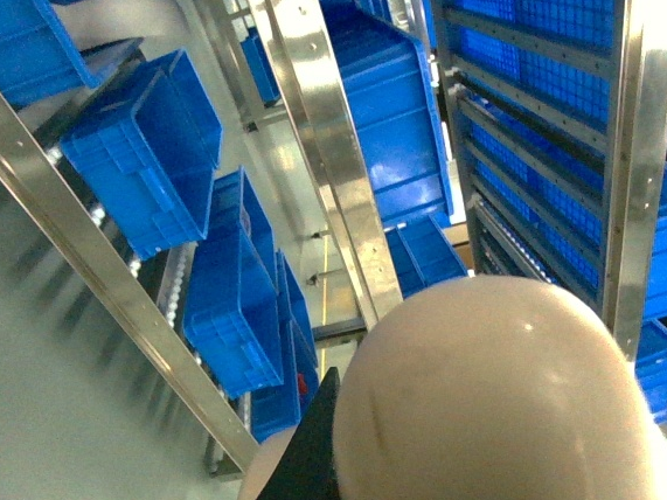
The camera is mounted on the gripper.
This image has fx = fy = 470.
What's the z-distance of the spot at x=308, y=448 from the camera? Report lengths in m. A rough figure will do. Around 0.08 meters.
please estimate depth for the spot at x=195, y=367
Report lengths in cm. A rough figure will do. Around 123 centimeters.
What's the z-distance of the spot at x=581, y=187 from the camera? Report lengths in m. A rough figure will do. Around 1.14 meters.
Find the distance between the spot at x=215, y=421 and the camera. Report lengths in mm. Around 1365 millimeters.
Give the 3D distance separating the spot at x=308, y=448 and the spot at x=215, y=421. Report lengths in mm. Around 1413 millimeters.
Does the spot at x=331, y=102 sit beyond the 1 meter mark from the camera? No.
